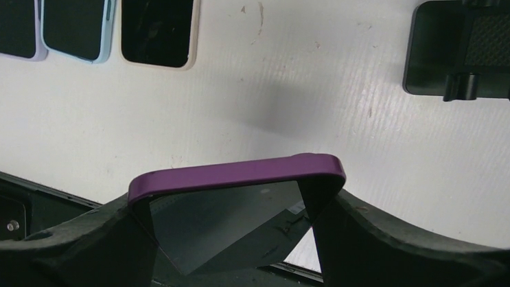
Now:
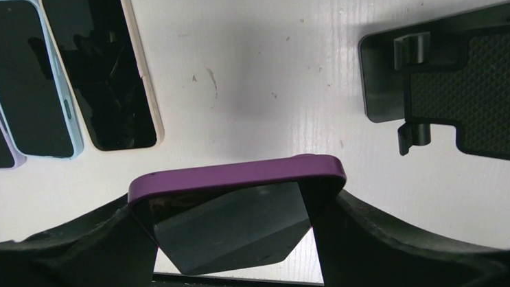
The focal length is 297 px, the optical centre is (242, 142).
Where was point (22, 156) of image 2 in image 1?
[45, 49]
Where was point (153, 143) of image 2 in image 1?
[182, 64]
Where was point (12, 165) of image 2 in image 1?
[31, 56]
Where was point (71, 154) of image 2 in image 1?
[95, 58]
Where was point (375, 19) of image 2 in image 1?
out of view
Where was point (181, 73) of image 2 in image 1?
[232, 1]
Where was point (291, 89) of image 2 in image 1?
[335, 42]
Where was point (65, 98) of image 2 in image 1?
out of view
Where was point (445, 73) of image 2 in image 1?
out of view
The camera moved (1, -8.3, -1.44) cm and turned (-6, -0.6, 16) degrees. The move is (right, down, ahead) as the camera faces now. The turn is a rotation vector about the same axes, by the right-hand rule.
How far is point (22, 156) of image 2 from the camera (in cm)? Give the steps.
Same point in image 1: (45, 49)
Lens distortion: small
Without the rotation = (45, 49) rotated by (6, 0.6, -16) degrees = (21, 75)
Disparity in y = 75 - 156 = -81 px
Pixels from centre = 75 - 142 = -67 px
Depth = (focal length * move down - pixels from centre * move ahead) / disparity = (297 * (-8.3) - (-67) * (-1.44)) / (-81) = (-2465.1 - 96.48) / (-81) = -2561.58 / (-81) = 31.6 cm
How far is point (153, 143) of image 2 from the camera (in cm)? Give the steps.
Same point in image 1: (182, 64)
Lens distortion: small
Without the rotation = (182, 64) rotated by (6, 0.6, -16) degrees = (159, 50)
Disparity in y = 50 - 143 = -93 px
Pixels from centre = 50 - 142 = -92 px
Depth = (focal length * move down - pixels from centre * move ahead) / disparity = (297 * (-8.3) - (-92) * (-1.44)) / (-93) = (-2465.1 - 132.48) / (-93) = -2597.58 / (-93) = 27.9 cm
